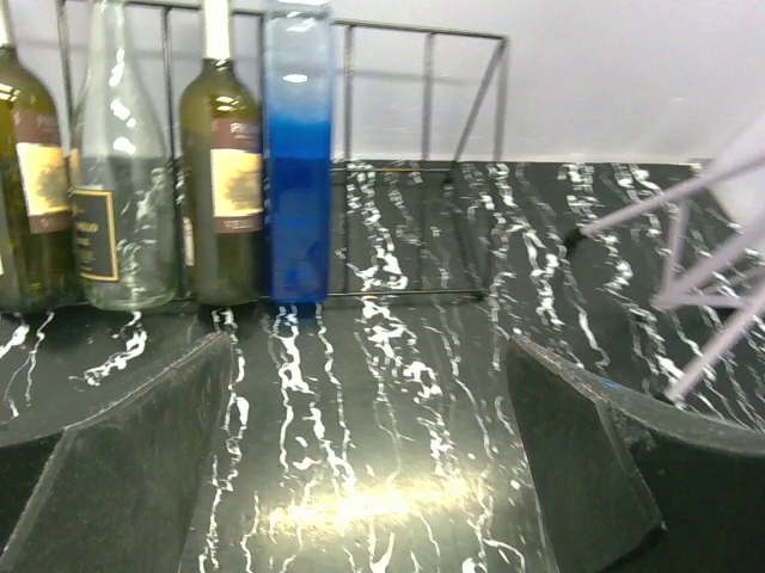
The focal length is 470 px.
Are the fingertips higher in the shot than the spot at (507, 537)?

Yes.

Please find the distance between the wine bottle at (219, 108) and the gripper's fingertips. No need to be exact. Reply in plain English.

34 cm away.

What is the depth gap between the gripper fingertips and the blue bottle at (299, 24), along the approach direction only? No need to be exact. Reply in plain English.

Something like 35 cm.

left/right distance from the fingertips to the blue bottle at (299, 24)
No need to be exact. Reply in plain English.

Roughly 6 cm to the left.

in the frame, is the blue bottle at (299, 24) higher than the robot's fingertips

Yes.

